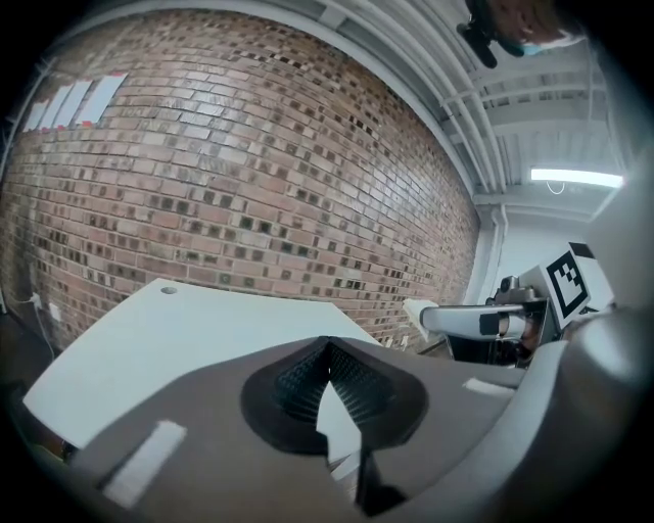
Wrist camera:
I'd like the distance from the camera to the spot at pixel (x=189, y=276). 492 millimetres
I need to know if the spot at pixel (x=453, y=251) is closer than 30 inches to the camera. No
